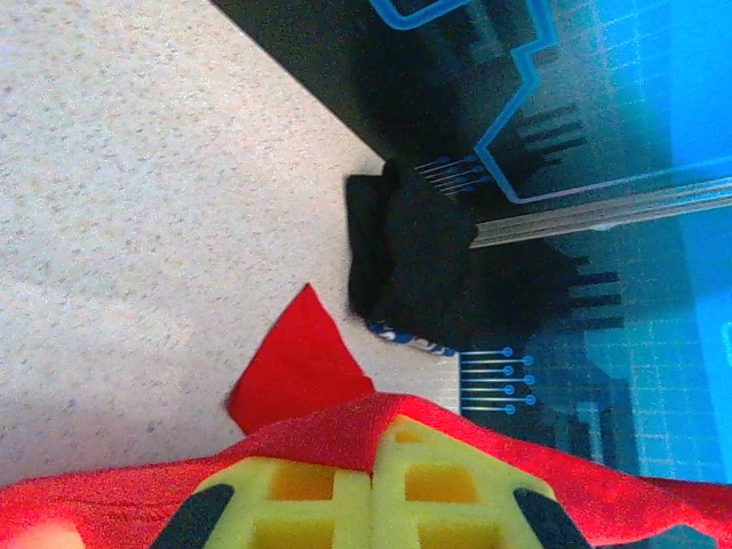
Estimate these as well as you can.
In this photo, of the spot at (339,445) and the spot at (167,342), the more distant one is the spot at (167,342).
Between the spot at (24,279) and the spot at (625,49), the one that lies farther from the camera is the spot at (625,49).
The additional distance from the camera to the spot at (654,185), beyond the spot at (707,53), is 266 millimeters.
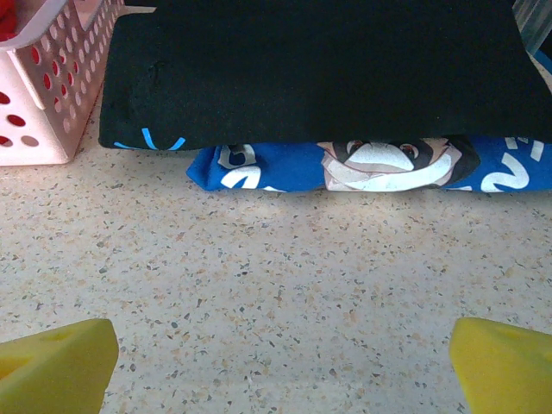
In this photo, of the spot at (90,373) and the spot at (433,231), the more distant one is the spot at (433,231).
